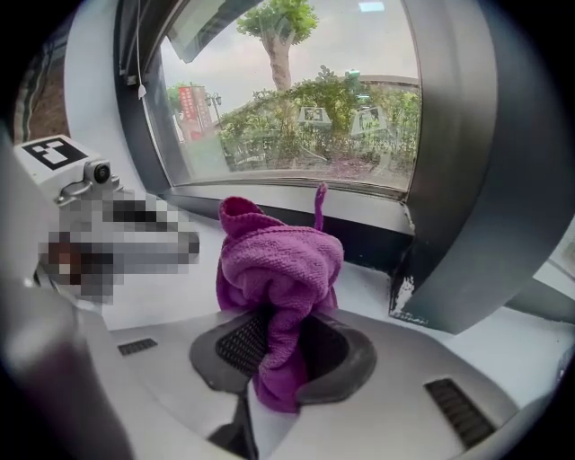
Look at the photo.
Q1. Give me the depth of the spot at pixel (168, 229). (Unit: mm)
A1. It's about 85 millimetres away.

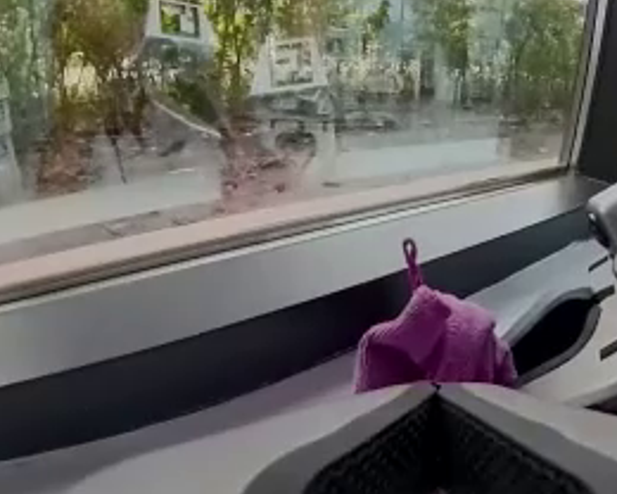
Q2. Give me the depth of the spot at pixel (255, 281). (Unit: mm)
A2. It's about 221 millimetres away.

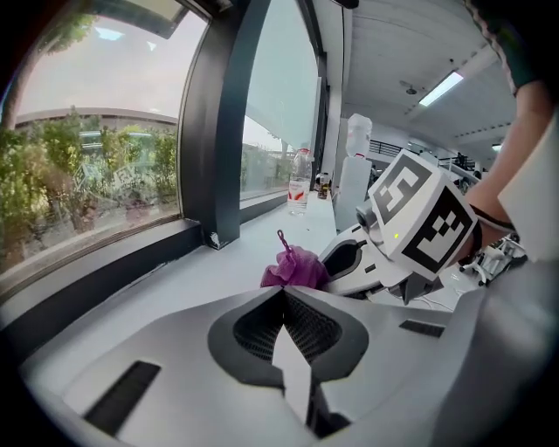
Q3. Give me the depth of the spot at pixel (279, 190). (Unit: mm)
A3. It's about 888 millimetres away.

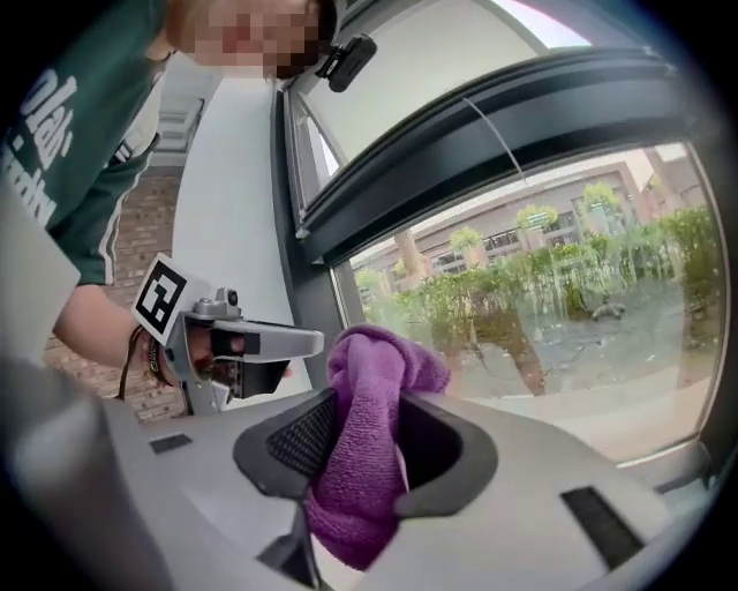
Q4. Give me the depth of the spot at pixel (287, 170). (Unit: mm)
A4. It's about 410 millimetres away.

